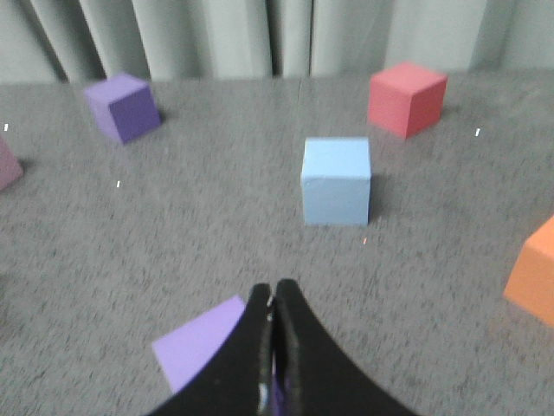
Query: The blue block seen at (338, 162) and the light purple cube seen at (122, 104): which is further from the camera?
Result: light purple cube
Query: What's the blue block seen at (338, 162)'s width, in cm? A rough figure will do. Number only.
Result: 6
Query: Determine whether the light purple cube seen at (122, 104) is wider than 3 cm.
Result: yes
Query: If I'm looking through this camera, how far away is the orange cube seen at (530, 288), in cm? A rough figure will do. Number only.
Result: 31
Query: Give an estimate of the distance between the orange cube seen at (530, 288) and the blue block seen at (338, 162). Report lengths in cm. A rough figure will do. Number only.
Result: 18
